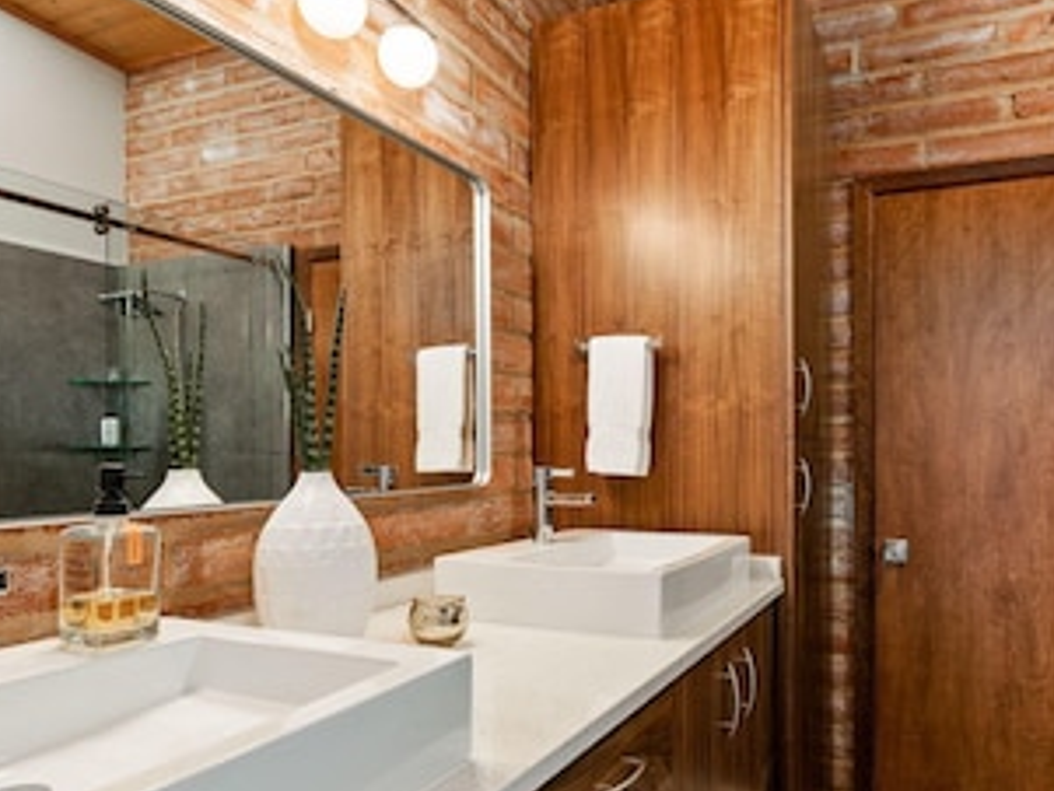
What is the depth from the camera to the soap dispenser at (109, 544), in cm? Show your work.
Edge pixels: (107, 463), (107, 647)
Real size parallel to the image plane ≈ 22.8 cm
Size in the image = 647 − 463 = 184 px
Focal length ≈ 840 px
Depth = focal length × real size / size in the image = 840 × 22.8 / 184 = 104.1 cm
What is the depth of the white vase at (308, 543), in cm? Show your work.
Edge pixels: (318, 470), (318, 634)
Real size parallel to the image plane ≈ 24.0 cm
Size in the image = 634 − 470 = 164 px
Depth = focal length × real size / size in the image = 840 × 24.0 / 164 = 122.9 cm
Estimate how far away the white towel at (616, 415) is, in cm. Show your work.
Edge pixels: (621, 334), (621, 478)
Real size parallel to the image plane ≈ 36.1 cm
Size in the image = 478 − 334 = 144 px
Depth = focal length × real size / size in the image = 840 × 36.1 / 144 = 210.6 cm
